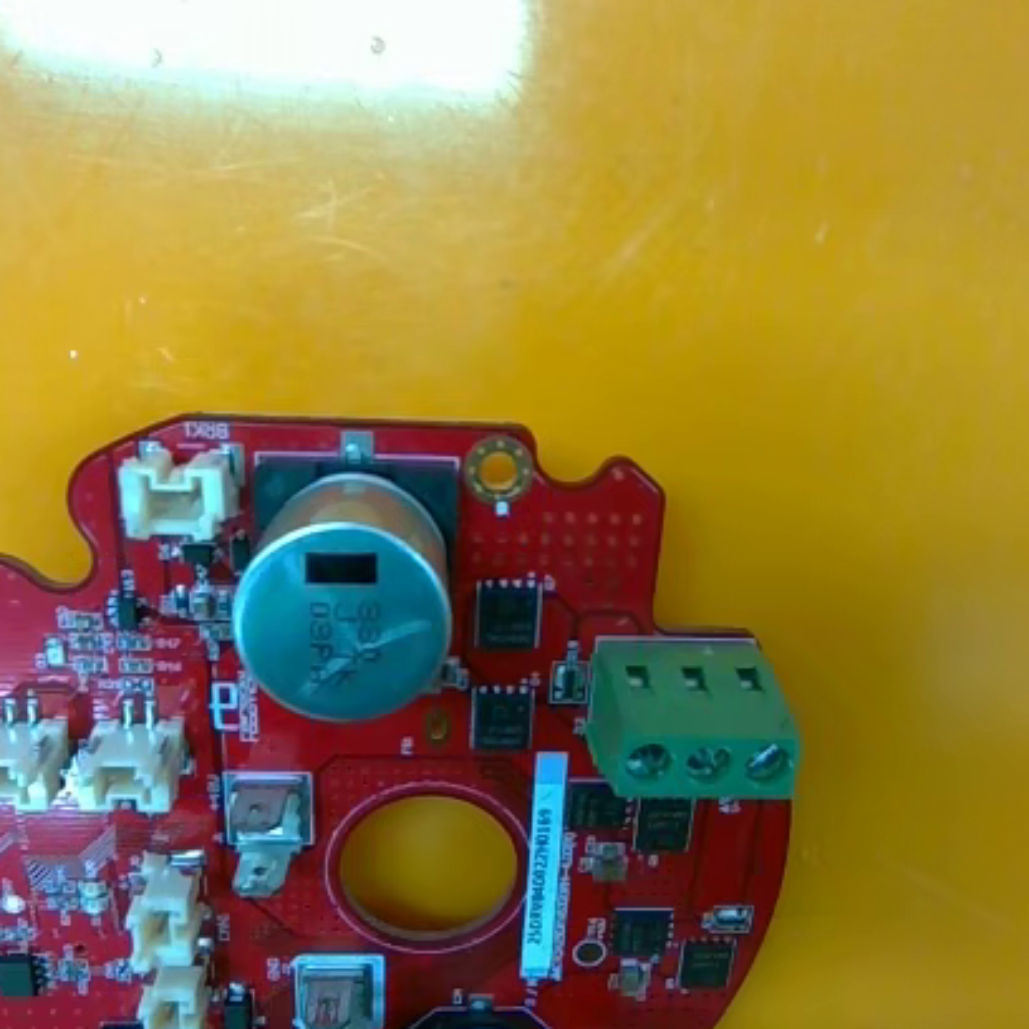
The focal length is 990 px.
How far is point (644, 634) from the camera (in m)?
0.098
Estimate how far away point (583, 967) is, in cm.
10.8
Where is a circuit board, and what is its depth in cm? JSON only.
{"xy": [361, 785], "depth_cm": 10.2}
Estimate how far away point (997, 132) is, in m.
0.088
